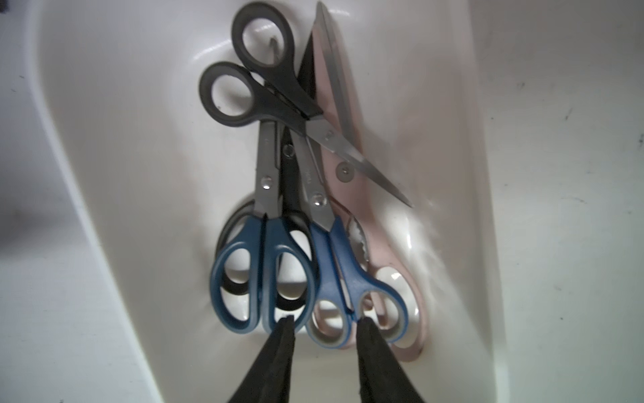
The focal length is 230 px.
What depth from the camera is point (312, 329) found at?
0.488 feet

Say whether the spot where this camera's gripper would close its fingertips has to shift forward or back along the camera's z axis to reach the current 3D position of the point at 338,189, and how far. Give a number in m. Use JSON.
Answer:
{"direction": "forward", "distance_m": 0.039}

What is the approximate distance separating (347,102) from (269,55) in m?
0.054

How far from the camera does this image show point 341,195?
0.135 m

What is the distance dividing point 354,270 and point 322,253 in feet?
0.067

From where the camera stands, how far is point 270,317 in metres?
0.138

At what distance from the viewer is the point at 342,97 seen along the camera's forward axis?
0.437ft

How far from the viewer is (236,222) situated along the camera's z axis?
14.7cm

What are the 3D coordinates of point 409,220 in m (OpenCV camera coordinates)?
(0.059, 0.012, 0.149)

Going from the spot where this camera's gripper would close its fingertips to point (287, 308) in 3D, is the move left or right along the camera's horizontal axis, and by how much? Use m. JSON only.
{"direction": "left", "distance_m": 0.023}

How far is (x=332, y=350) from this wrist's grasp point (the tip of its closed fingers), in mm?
93

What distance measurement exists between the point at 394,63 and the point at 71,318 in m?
0.310

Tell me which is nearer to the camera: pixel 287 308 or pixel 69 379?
pixel 287 308

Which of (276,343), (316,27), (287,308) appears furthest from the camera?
(287,308)

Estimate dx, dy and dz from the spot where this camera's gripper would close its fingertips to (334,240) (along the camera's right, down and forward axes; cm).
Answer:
(0.8, -2.9, 3.6)

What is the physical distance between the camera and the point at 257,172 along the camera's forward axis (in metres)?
0.135

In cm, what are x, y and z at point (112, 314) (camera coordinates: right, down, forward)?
(-17.1, 8.8, 18.5)

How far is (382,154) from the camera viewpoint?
14.3cm

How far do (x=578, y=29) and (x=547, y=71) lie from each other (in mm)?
23

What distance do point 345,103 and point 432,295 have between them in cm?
13.4

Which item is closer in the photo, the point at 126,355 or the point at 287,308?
the point at 287,308

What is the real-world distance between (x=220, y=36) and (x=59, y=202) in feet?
0.538

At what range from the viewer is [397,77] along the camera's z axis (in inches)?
5.25

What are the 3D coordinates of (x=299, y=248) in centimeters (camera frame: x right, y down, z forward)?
(-1.3, 2.7, 13.5)

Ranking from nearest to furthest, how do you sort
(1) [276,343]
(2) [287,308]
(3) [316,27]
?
(1) [276,343]
(3) [316,27]
(2) [287,308]

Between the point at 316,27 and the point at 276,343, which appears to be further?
the point at 316,27

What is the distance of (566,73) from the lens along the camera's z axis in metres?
0.127
